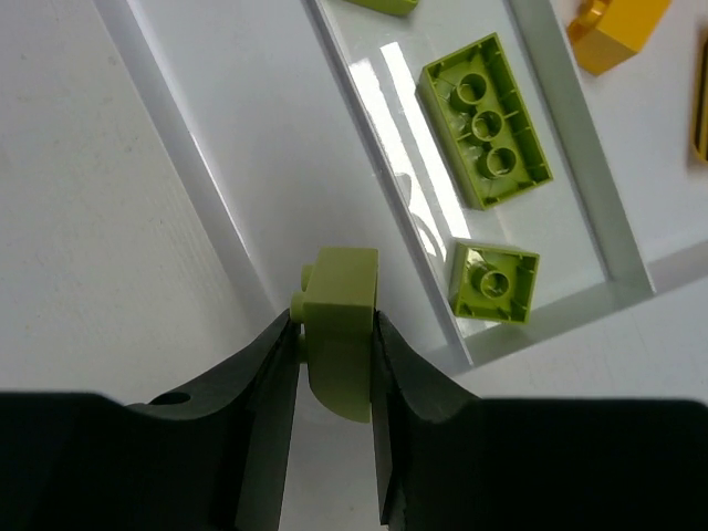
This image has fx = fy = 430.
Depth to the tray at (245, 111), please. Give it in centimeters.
The tray at (245, 111) sits about 20.2 centimeters away.
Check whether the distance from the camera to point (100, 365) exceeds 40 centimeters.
no
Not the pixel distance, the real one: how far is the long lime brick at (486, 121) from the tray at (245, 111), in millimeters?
About 109 millimeters, straight-line.
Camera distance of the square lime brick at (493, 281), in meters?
About 0.192 meters.
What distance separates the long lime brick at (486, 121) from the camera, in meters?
Estimated at 0.183 meters.
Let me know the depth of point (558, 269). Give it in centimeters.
Point (558, 269) sits about 20.6 centimeters away.
